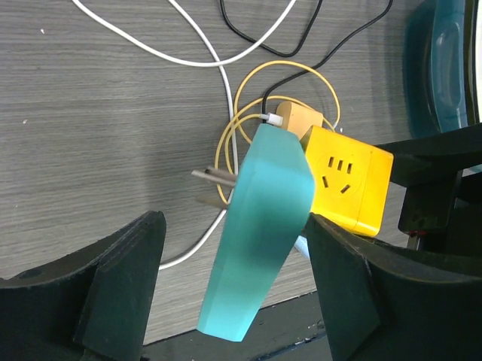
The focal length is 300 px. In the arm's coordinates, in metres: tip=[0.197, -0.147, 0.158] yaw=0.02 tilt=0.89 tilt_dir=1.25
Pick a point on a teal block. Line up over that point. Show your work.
Teal block: at (273, 193)
Spot straight below the gripper: (235, 218)
Error right in the image ~ 0.005 m
Error up in the image ~ 0.015 m
Image right, in the arm's axes = (cos(yaw), sin(yaw)) = (cos(0.02), sin(0.02)) = (1.000, 0.020)
Image up, in the arm's axes = (-sin(yaw), cos(yaw)) = (-0.020, 1.000)
Move = error right * image right + error up * image up = 0.005 * (1.000, 0.020) + 0.015 * (-0.020, 1.000) = (0.005, 0.015) m
Goal = tip + move = (0.197, -0.147) + (0.005, 0.015) = (0.202, -0.132) m
Distance to move = sqrt(0.005**2 + 0.015**2) = 0.016 m
Lined up before the move (within 0.02 m)? 0.016 < 0.02, so yes
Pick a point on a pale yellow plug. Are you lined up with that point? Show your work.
Pale yellow plug: at (300, 118)
Spot straight below the gripper: (235, 218)
Error right in the image ~ 0.114 m
Error up in the image ~ 0.074 m
Image right, in the arm's axes = (cos(yaw), sin(yaw)) = (cos(0.02), sin(0.02)) = (1.000, 0.020)
Image up, in the arm's axes = (-sin(yaw), cos(yaw)) = (-0.020, 1.000)
Move = error right * image right + error up * image up = 0.114 * (1.000, 0.020) + 0.074 * (-0.020, 1.000) = (0.113, 0.076) m
Goal = tip + move = (0.197, -0.147) + (0.113, 0.076) = (0.310, -0.071) m
Distance to move = sqrt(0.113**2 + 0.076**2) = 0.136 m
Lined up (within 0.02 m)? 0.136 >= 0.02, so no
